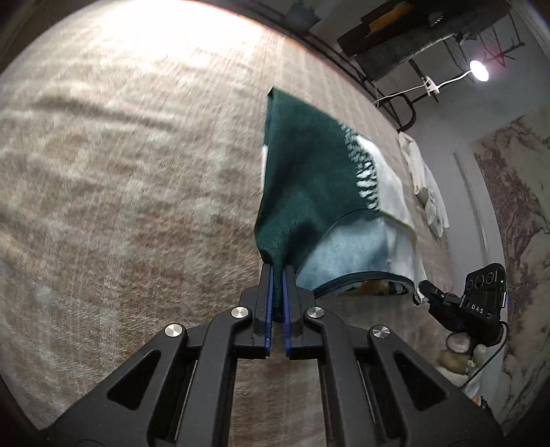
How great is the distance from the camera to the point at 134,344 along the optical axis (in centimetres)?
8.0

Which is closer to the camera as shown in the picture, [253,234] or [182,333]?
[182,333]

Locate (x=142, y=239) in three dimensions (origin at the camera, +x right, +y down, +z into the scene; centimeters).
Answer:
(-7.7, 1.2, 10.3)

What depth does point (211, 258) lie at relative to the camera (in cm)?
12.4

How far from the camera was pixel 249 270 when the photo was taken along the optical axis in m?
0.14

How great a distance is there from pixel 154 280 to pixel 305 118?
0.609 feet

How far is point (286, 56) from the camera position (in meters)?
0.28

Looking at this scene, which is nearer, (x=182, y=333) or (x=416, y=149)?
(x=182, y=333)

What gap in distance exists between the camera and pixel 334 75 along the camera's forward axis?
0.37 m

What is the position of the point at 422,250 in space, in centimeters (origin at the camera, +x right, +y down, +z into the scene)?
(28.8, 6.5, 34.4)

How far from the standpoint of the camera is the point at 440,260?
1.420ft

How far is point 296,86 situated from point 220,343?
0.29 m

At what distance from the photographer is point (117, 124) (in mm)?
108

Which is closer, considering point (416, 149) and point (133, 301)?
point (133, 301)

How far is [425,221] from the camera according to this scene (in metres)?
0.40

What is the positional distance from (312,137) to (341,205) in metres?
0.07

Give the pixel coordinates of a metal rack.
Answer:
(395, 100)

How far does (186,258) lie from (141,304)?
3.9cm

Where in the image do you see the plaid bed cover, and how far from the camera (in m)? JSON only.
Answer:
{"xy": [120, 171], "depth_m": 0.105}
